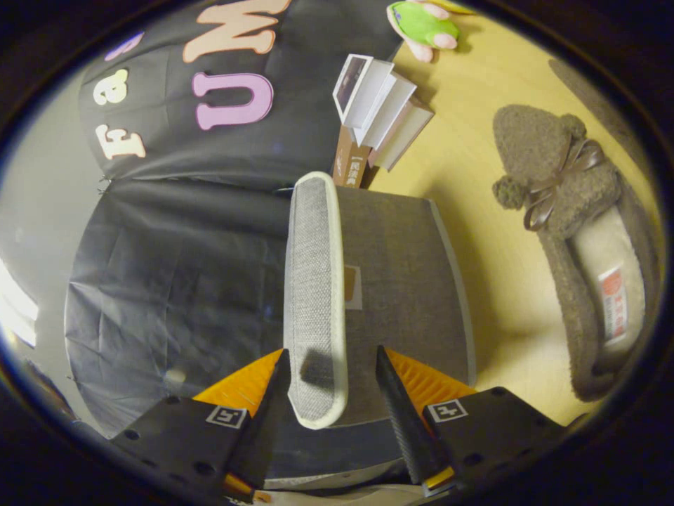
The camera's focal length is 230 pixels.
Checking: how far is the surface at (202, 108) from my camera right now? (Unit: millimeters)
600

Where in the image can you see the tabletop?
(476, 182)

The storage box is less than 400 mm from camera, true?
Yes

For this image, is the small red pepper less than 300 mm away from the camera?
No small red pepper in this image

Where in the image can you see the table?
(497, 161)

